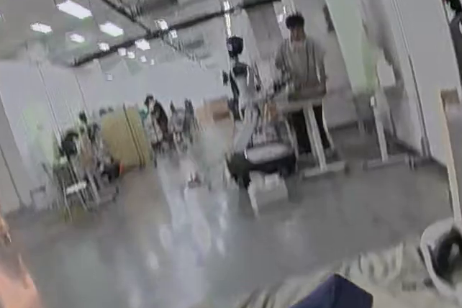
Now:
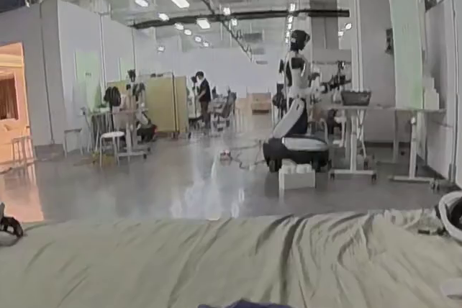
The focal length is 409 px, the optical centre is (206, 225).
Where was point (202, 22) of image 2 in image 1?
[141, 43]
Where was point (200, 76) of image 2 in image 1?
[151, 100]
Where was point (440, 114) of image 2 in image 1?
[398, 87]
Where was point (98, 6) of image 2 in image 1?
[35, 54]
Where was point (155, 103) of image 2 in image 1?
[113, 140]
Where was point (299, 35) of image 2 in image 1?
[235, 41]
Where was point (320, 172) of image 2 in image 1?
[290, 177]
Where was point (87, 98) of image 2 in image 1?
[45, 151]
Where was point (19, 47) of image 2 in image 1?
out of view
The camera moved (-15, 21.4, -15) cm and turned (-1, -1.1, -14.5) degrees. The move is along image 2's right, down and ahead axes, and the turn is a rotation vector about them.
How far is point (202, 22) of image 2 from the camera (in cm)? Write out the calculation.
Same point in image 1: (141, 43)
Lens distortion: too large to triangulate
Depth: about 685.1 cm
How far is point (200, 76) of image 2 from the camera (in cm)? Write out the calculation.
Same point in image 1: (151, 100)
Lens distortion: too large to triangulate
Depth: about 690.9 cm
